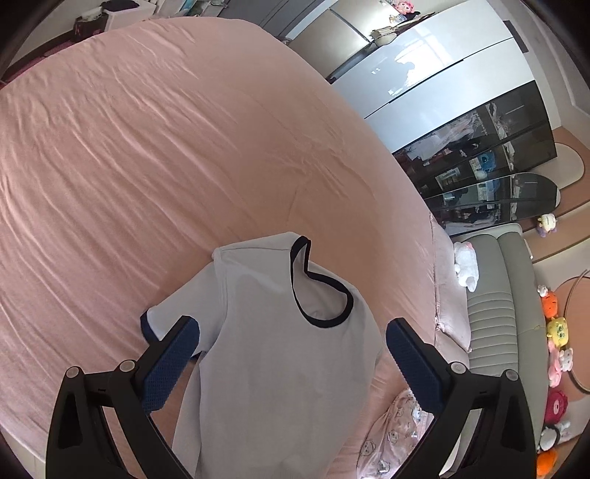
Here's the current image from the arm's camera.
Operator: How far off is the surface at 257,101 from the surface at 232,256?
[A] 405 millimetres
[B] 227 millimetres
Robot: [A]
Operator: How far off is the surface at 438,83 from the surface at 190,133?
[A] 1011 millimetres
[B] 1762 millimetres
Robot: [B]
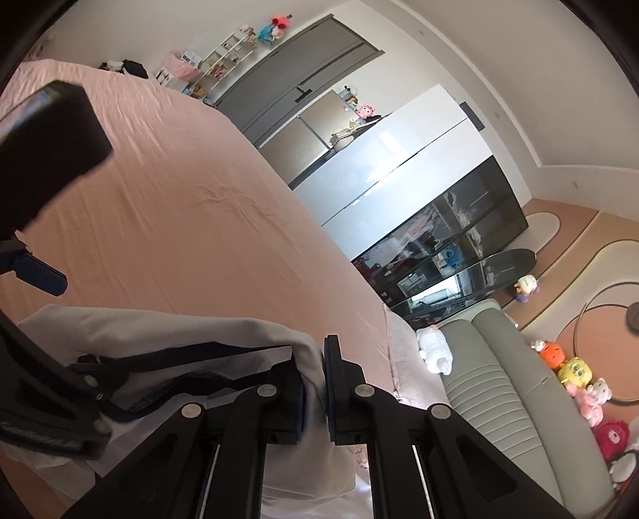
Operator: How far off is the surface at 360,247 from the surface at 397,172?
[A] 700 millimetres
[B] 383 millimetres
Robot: [A]
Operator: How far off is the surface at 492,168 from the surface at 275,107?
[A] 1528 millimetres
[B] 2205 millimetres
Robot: [B]
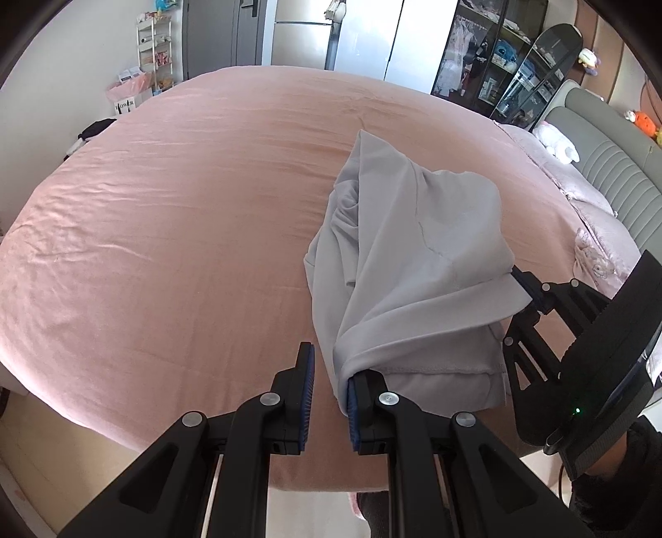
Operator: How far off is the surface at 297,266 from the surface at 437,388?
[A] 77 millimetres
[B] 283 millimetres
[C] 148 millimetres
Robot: [C]
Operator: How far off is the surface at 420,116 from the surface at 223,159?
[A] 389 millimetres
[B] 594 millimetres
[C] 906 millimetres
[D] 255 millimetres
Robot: [B]
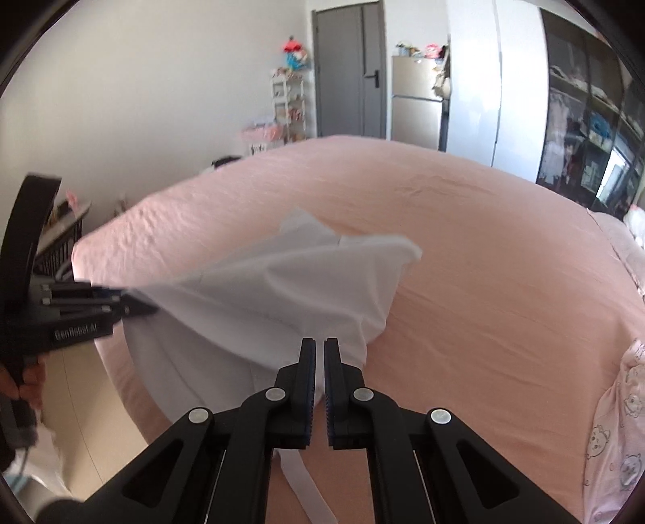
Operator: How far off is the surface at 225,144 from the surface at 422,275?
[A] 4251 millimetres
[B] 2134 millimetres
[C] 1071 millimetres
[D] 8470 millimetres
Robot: [B]
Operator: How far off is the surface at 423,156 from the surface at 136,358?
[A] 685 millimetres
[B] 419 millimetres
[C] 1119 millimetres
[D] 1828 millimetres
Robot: [C]
